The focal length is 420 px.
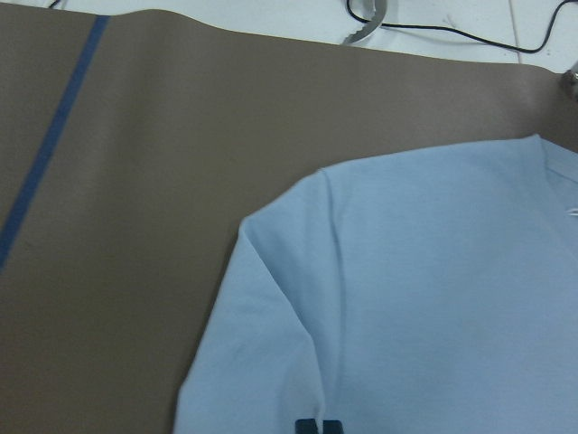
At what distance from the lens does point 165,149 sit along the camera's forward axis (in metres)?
0.280

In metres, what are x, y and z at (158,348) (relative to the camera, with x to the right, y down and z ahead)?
(-0.072, 0.071, 0.231)

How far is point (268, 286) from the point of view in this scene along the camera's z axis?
0.765ft

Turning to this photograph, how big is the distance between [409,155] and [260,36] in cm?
14.8

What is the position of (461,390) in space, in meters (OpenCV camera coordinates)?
(0.096, 0.095, 0.233)

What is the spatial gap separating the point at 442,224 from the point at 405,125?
7.9 cm

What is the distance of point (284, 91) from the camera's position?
1.007 feet

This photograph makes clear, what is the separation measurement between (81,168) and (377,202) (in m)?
0.193

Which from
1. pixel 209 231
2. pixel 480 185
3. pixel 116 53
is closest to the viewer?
pixel 209 231

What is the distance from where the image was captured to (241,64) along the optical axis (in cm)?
31.4

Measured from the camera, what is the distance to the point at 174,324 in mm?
236

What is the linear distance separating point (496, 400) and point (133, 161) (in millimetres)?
261

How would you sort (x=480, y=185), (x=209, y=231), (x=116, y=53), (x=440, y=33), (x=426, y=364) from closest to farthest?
(x=426, y=364), (x=209, y=231), (x=480, y=185), (x=116, y=53), (x=440, y=33)

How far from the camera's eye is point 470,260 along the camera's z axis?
0.868 ft

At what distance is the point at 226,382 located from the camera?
21.3 cm

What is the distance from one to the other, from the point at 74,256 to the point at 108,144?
0.079 meters

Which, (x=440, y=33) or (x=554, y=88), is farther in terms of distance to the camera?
(x=440, y=33)

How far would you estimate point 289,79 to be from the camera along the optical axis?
1.023 ft

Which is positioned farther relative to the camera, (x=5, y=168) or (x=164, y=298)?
(x=5, y=168)

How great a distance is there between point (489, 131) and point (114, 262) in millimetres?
271

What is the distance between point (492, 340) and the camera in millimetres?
246

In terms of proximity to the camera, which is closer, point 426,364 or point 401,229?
point 426,364

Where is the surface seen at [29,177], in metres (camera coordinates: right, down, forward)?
(-0.165, -0.026, 0.265)
